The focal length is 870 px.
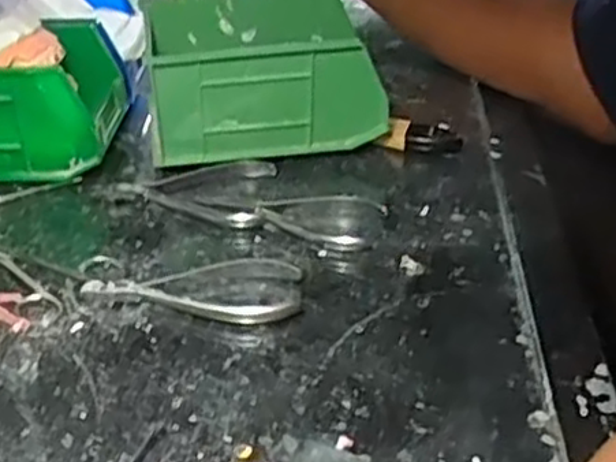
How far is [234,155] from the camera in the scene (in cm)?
61.2

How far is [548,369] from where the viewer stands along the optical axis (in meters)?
0.45

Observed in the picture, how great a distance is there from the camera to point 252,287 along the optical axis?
0.50m

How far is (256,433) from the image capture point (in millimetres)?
403

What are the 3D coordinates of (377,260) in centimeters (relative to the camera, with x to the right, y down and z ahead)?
(4.1, 1.7, 52.4)

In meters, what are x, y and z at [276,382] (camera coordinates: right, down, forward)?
(-0.016, 0.075, 0.435)

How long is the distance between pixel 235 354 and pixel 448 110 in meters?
0.35

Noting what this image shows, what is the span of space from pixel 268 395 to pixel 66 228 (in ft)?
0.66

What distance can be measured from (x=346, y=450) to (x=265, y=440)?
0.04 meters

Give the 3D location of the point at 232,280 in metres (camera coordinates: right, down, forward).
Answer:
(-0.044, 0.029, 0.505)

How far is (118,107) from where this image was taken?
0.64 meters

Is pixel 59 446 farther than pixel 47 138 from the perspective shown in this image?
No

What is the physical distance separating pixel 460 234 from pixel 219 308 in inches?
6.50

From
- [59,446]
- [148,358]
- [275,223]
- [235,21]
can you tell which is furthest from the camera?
[235,21]

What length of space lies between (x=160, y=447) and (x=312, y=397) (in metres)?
0.08

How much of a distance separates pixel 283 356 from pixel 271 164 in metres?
0.20

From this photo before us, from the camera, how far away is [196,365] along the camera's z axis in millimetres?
443

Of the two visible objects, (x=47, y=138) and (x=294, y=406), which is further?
(x=47, y=138)

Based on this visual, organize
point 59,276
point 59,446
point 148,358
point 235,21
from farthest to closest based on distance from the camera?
1. point 235,21
2. point 59,276
3. point 148,358
4. point 59,446

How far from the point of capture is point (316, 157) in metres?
0.63

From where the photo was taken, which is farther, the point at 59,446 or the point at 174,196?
the point at 174,196

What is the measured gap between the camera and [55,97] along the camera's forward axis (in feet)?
1.88

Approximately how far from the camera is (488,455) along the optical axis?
1.295ft
